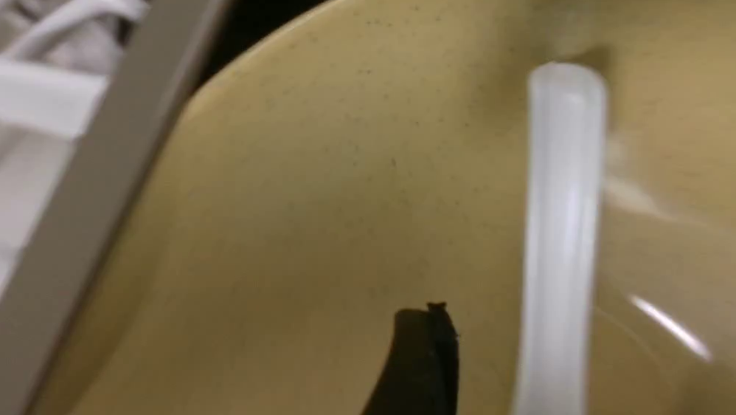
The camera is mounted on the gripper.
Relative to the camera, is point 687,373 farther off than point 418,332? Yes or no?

Yes

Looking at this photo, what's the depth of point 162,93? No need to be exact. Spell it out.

Thirteen centimetres

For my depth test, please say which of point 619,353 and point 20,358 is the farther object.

Point 619,353

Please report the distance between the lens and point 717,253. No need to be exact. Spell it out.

Nineteen centimetres

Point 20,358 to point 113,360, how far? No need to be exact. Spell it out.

Two centimetres

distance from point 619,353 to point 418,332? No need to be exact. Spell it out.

Eleven centimetres

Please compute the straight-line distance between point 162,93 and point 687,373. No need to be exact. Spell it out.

Sixteen centimetres

